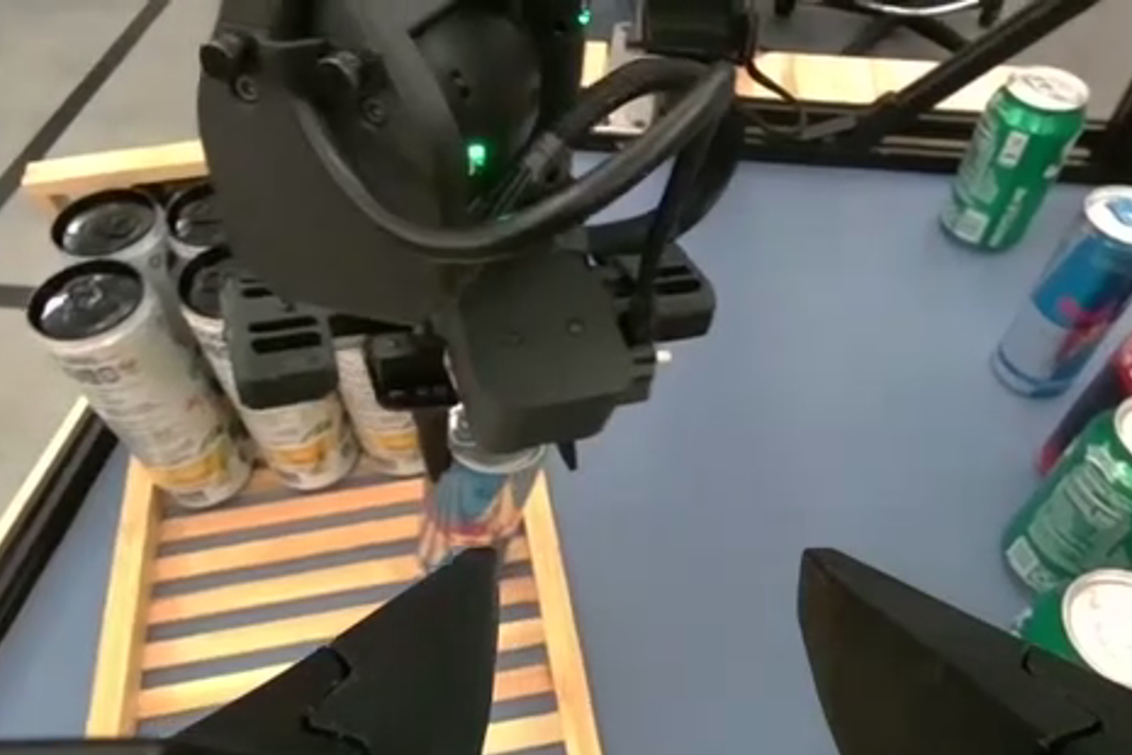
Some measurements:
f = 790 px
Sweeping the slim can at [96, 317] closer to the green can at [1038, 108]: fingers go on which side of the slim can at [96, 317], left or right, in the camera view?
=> Left.
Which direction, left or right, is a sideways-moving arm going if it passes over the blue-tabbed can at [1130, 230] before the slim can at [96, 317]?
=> Left.
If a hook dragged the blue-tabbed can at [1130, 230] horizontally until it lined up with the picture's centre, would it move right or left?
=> Left.
